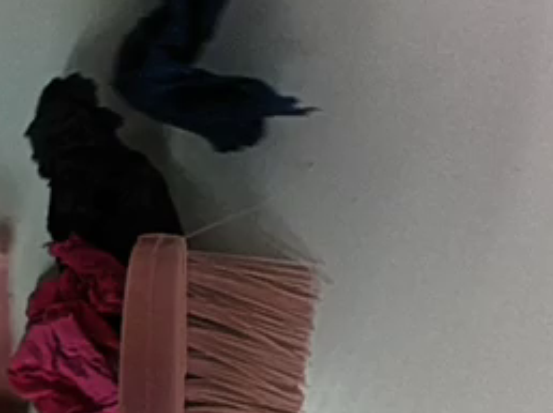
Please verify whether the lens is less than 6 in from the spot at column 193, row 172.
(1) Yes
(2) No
(2) No
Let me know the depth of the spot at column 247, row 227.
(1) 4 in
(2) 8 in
(2) 8 in
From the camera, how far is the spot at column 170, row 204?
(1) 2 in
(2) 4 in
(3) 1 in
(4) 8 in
(4) 8 in
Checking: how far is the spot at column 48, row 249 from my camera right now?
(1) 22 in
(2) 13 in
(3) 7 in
(3) 7 in
